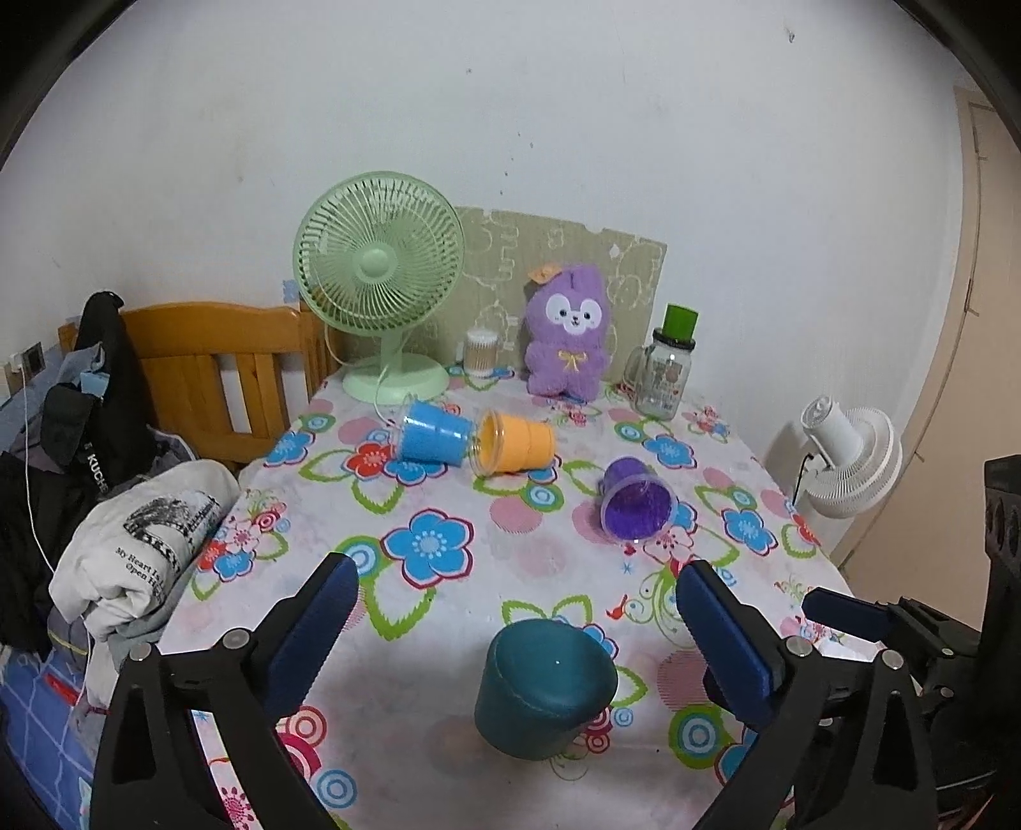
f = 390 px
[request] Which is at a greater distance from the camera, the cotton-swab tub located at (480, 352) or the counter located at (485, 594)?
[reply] In this photo, of the cotton-swab tub located at (480, 352) and the counter located at (485, 594), the more distant one is the cotton-swab tub.
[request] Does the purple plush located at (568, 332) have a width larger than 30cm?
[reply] no
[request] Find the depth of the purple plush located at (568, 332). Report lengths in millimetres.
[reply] The distance from the camera to the purple plush located at (568, 332) is 596mm.
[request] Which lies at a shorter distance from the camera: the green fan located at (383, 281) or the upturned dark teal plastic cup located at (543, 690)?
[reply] Depth-wise, of the green fan located at (383, 281) and the upturned dark teal plastic cup located at (543, 690), the nearer is the upturned dark teal plastic cup.
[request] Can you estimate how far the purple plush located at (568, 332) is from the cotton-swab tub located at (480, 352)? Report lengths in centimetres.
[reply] Between the cotton-swab tub located at (480, 352) and the purple plush located at (568, 332), the distance is 15.6cm.
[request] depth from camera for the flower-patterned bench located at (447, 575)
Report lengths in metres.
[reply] The camera is separated from the flower-patterned bench located at (447, 575) by 0.324m.
